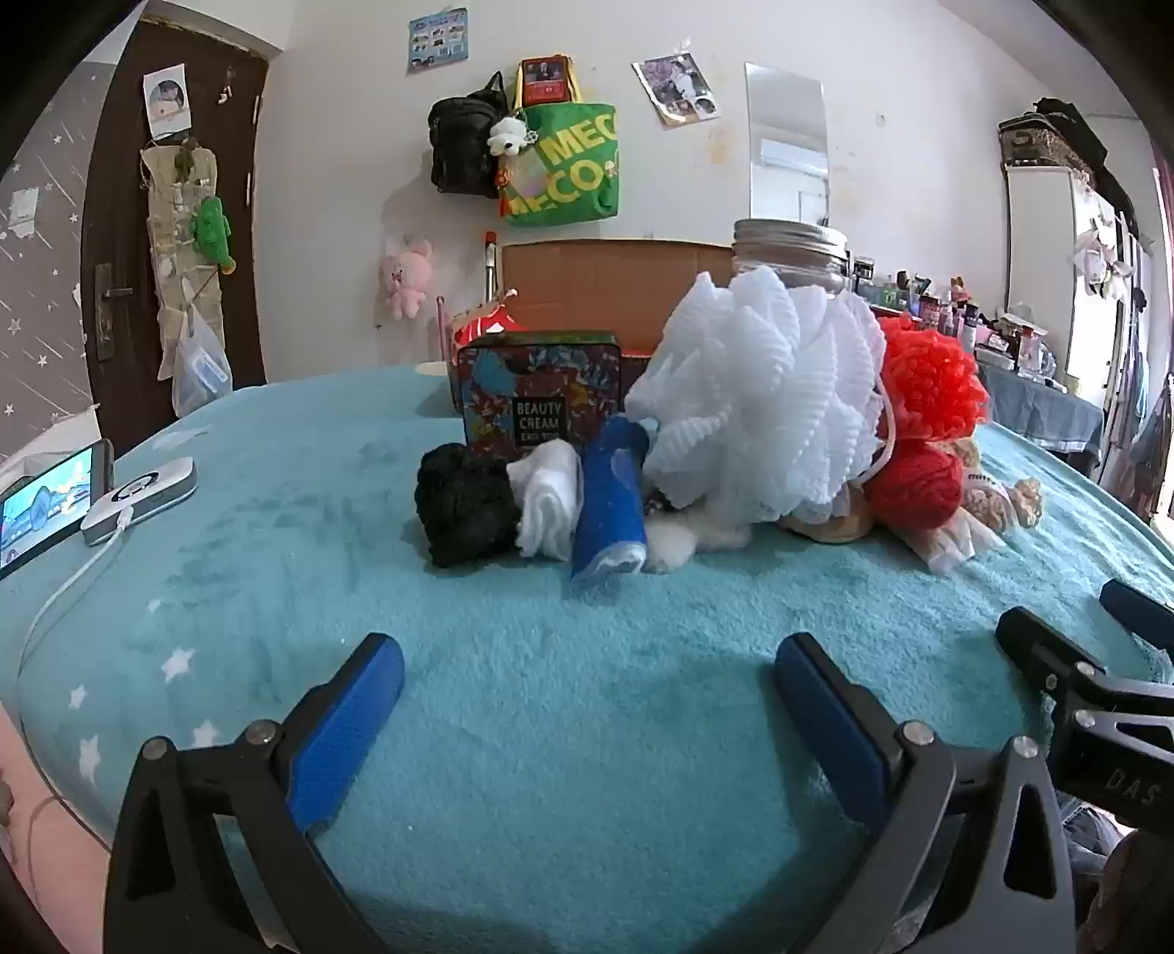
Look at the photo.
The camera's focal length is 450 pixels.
**Would denying that the red yarn ball near (915, 492) is to the left of the black fluffy ball near (467, 508) be a mistake?**
No

**Suppose the black fluffy ball near (467, 508) stays put and the red yarn ball near (915, 492) is blown away from it. Would the red yarn ball near (915, 492) drift to the right in the photo?**
Yes

